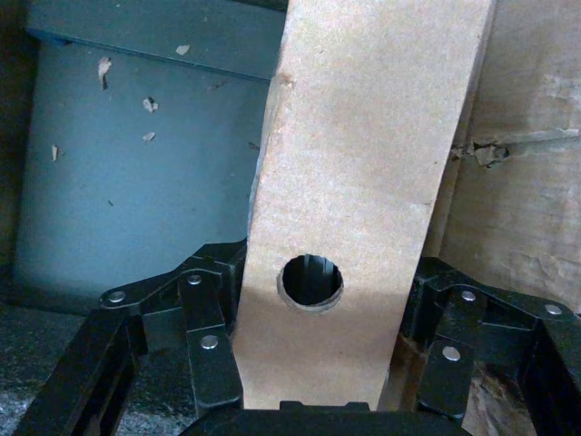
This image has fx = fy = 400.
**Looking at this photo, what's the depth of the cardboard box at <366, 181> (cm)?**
11.6 cm.

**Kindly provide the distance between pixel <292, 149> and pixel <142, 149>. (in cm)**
17.1 cm.

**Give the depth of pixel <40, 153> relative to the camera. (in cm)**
25.3 cm.

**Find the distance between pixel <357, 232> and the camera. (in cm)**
11.9 cm.

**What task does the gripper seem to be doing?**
It seems to be grasping a cardboard box to pick it up or move it.

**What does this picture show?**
A black two-fingered gripper is around a long brown cardboard box with a round hole in it, with a blue-grey surface dotted with small scraps on the left and more worn cardboard on the right.

